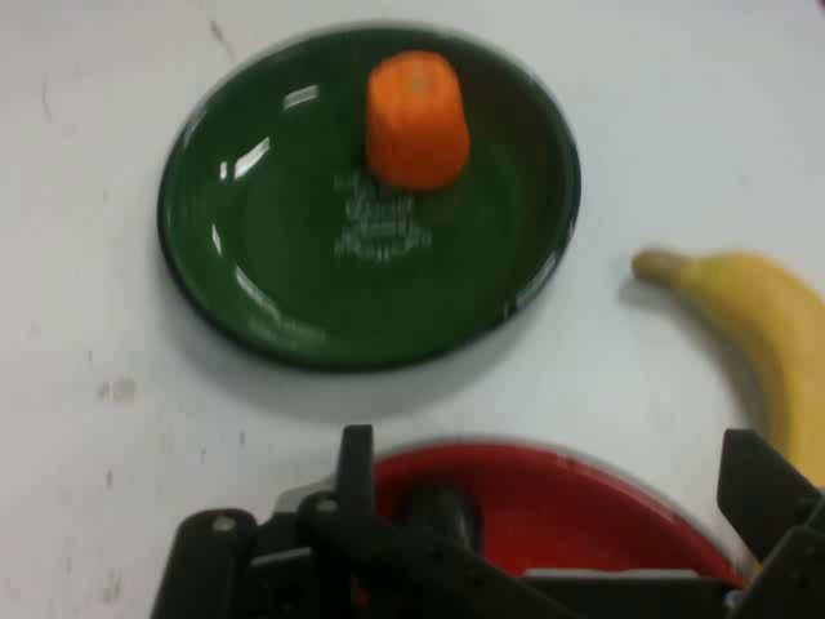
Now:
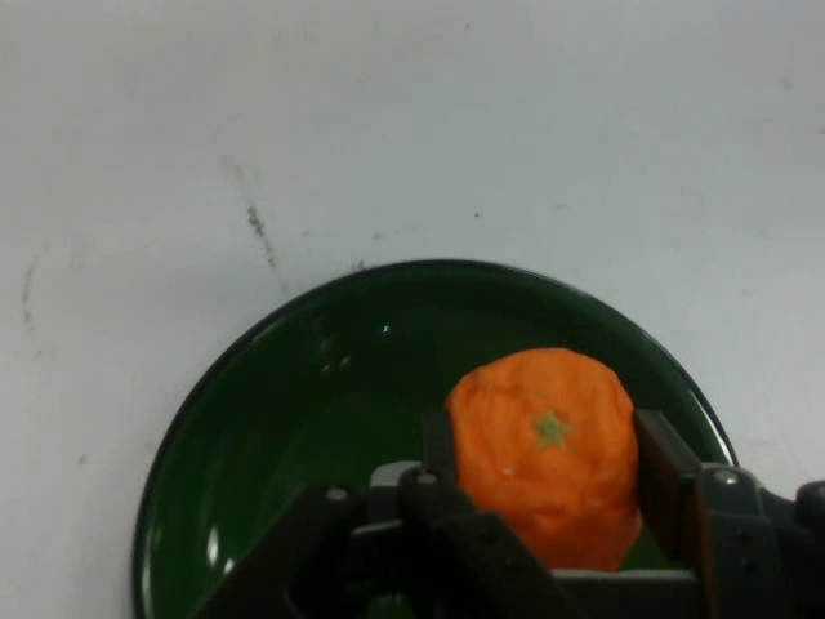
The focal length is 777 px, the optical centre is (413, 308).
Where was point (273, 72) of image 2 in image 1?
out of view
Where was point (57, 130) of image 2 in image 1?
out of view
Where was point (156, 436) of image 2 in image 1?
[160, 174]
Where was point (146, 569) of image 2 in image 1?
[169, 222]
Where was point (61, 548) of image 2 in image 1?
[98, 247]
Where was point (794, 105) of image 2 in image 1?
out of view
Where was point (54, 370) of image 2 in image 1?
[76, 142]
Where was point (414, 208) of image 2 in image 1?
[336, 18]
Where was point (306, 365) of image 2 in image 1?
[266, 110]
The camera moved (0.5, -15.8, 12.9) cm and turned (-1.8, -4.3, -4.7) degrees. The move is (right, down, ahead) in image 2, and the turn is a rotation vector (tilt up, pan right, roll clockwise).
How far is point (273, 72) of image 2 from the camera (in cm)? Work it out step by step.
In image 1: out of view, so can't triangulate
Depth ≈ 42.0 cm
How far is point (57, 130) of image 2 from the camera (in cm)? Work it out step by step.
In image 1: out of view, so can't triangulate
Depth ≈ 41.5 cm
